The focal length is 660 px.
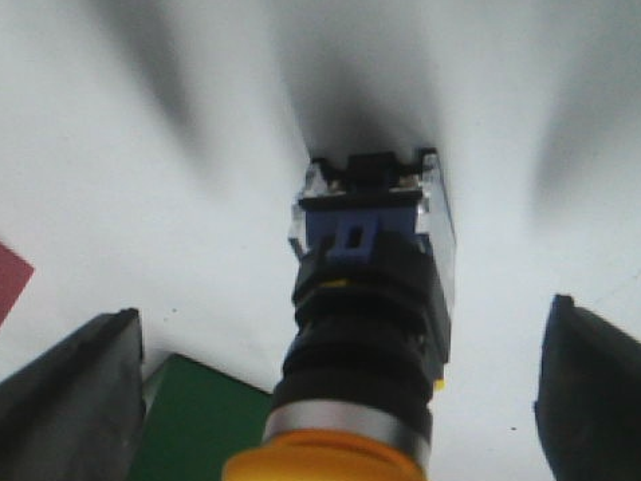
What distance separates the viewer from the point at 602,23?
4.24 inches

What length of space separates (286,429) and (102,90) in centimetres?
8.5

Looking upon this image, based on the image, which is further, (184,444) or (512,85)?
(184,444)

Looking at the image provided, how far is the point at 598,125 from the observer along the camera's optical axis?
0.124 meters

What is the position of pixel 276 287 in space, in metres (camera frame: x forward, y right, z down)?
(0.192, -0.013, 0.014)

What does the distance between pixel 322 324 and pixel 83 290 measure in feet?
0.398

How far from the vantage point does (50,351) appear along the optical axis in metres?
0.097

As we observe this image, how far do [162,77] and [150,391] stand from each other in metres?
0.133

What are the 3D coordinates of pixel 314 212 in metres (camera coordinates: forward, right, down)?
(0.132, -0.001, -0.006)

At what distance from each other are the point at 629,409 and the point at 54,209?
6.01 inches

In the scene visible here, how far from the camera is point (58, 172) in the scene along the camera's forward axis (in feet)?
0.561

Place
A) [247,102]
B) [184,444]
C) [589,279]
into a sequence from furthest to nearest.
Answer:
[184,444] > [589,279] > [247,102]

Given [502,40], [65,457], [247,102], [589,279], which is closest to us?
[65,457]

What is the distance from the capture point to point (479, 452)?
24.6cm

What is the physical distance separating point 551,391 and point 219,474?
0.469 ft

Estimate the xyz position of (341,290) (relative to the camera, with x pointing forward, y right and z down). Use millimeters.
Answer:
(121, 4, 9)

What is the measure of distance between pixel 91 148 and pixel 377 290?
8.4cm

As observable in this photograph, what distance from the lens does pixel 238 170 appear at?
0.157 m

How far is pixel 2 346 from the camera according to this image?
0.848 ft

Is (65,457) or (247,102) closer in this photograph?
(65,457)

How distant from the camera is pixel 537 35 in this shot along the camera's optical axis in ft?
0.368

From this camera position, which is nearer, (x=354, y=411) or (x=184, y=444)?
(x=354, y=411)

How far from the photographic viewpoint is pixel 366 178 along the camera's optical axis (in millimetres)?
142
